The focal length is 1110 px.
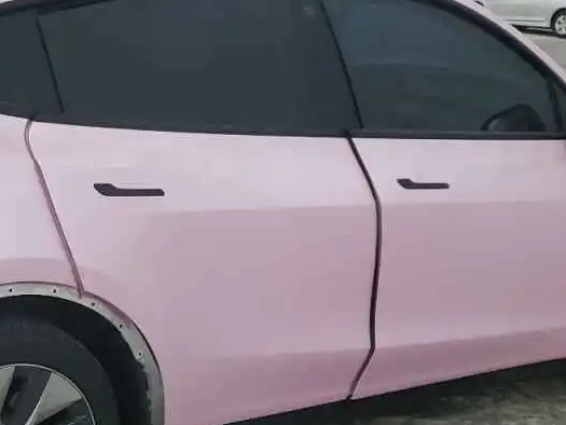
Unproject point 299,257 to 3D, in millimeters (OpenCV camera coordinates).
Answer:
(43, 126, 3169)

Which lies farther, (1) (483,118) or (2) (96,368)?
(1) (483,118)

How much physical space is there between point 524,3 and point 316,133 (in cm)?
2531

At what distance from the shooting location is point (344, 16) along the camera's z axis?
348cm

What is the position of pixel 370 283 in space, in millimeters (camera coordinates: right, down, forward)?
(255, 211, 3373)

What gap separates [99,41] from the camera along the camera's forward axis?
9.69ft

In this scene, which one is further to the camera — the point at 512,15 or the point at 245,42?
the point at 512,15

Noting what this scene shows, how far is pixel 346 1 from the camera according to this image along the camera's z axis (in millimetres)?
3500

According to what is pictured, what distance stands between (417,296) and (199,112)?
3.12 ft

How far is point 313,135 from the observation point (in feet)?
10.8

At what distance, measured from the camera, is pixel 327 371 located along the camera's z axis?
133 inches

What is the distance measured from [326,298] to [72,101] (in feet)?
3.16

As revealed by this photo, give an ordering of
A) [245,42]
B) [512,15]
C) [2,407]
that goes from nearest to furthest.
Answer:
[2,407], [245,42], [512,15]

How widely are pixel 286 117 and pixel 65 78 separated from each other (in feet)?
2.29

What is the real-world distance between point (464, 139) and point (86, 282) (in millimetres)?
1465

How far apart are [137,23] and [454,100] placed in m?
1.18

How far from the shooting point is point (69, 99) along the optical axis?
282cm

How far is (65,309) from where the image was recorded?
2.75m

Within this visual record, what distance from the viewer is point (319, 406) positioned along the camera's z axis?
343 centimetres

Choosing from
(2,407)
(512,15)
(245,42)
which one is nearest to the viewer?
(2,407)

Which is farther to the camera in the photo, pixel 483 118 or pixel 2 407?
pixel 483 118

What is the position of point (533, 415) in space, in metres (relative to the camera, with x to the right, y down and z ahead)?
(0.93, 0.76, 4.30)

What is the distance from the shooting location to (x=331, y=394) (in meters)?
3.44
